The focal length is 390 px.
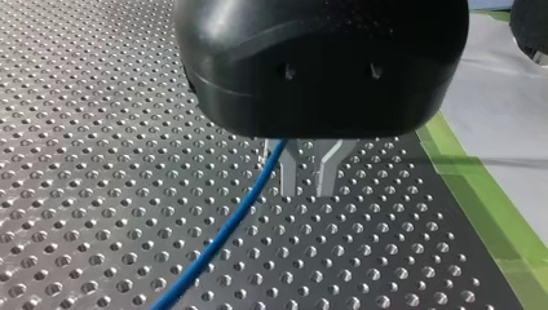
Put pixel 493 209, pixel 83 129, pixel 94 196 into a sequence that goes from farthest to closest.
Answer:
1. pixel 83 129
2. pixel 493 209
3. pixel 94 196

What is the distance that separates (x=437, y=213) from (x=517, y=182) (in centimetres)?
10.1

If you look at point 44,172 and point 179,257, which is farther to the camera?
point 44,172

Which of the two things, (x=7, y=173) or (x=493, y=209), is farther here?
(x=493, y=209)

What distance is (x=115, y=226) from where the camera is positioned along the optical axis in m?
0.273

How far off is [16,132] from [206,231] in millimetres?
197

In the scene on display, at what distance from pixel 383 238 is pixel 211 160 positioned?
0.153m

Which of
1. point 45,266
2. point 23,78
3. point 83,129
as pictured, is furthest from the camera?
point 23,78

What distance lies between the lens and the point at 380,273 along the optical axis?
0.267 meters

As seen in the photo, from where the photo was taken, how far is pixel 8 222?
265mm

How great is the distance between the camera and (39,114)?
35.9 centimetres

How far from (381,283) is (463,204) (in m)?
0.117

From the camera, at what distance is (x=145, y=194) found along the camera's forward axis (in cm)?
30.2

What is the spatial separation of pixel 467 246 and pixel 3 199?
338 millimetres

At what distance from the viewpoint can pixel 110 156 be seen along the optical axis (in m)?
0.324

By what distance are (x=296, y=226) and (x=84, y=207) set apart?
153 millimetres

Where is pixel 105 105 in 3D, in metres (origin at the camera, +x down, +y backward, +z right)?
(-0.059, -0.378, -0.166)

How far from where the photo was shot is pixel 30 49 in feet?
1.460

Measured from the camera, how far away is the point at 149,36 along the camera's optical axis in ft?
1.640

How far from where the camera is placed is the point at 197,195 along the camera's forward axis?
1.006 ft

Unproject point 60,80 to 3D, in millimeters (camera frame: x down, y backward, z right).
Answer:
(-89, -404, -224)

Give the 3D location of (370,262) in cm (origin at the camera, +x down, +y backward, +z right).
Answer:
(6.6, -27.2, 6.4)
